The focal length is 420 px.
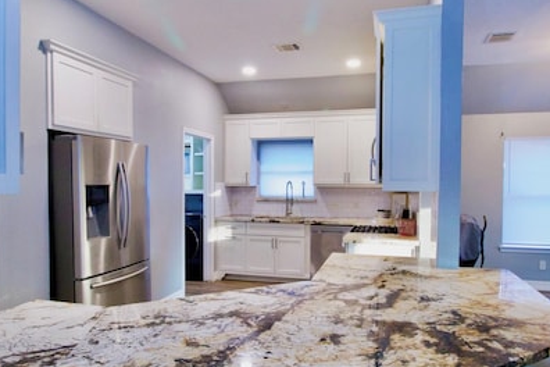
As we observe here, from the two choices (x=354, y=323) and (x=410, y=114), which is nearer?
(x=354, y=323)

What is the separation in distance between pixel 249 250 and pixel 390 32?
12.7ft

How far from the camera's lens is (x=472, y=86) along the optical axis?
5255 mm

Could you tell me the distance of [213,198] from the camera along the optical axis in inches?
228

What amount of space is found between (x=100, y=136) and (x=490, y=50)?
397 centimetres

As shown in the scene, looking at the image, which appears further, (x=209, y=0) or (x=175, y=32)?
(x=175, y=32)

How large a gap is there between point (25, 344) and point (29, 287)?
1.94 m

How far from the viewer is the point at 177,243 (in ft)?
15.6

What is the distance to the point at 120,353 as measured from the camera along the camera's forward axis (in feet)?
3.48

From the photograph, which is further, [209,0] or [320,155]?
[320,155]

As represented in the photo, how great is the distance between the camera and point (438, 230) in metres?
2.31

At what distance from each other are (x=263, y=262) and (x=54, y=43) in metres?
3.64

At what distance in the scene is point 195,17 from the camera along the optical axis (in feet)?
11.6

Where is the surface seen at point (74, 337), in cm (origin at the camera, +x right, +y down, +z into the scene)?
(-57, 44, 118)

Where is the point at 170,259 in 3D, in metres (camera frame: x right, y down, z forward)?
(-1.16, 0.84, 4.58)

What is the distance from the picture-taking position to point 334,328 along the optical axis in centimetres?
125

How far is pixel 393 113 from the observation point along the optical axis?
2.43 metres

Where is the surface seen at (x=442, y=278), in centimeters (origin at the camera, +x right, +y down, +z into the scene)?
(80, 46, 199)

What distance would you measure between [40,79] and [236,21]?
1630 mm

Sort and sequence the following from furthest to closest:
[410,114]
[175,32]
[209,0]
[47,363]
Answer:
[175,32] > [209,0] > [410,114] > [47,363]

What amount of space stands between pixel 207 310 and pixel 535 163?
5.45 meters

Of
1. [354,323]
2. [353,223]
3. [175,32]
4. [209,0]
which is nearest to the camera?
[354,323]

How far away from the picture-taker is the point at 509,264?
18.2ft
